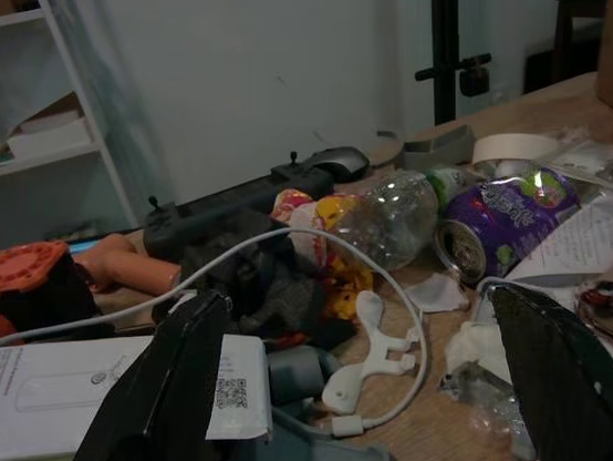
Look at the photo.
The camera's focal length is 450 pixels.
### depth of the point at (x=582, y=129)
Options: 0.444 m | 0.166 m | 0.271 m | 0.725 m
0.444 m

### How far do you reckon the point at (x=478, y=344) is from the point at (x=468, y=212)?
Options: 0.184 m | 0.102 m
0.102 m

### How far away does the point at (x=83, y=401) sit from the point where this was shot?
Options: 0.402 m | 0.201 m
0.201 m

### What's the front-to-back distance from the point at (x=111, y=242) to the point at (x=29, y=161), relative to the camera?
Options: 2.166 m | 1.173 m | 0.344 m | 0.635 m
0.635 m

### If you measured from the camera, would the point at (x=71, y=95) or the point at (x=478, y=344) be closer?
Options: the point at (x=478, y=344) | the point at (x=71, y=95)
the point at (x=478, y=344)

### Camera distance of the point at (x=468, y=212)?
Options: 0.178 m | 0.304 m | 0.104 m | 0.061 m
0.304 m

